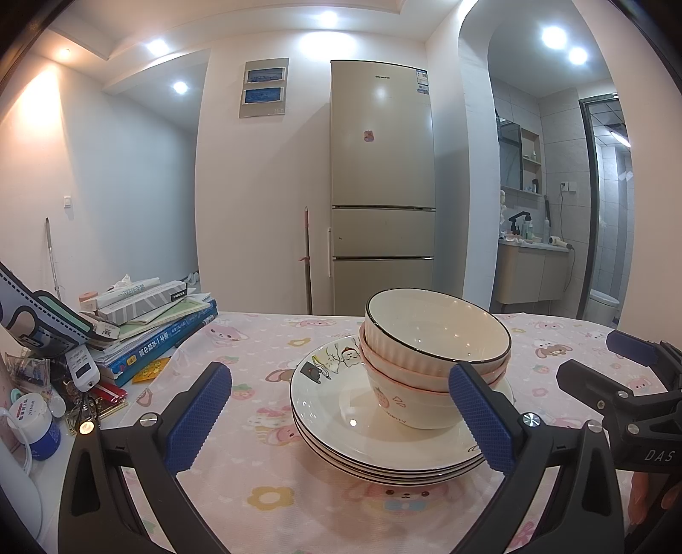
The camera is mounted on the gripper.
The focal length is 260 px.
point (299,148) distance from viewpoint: 1.5 m
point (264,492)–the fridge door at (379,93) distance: 1.5 m
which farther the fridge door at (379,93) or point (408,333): the fridge door at (379,93)
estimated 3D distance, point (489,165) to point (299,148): 1.2 m
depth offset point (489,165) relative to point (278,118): -0.2 m
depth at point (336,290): 1.3 m
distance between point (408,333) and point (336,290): 1.1 m
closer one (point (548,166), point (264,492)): point (264,492)
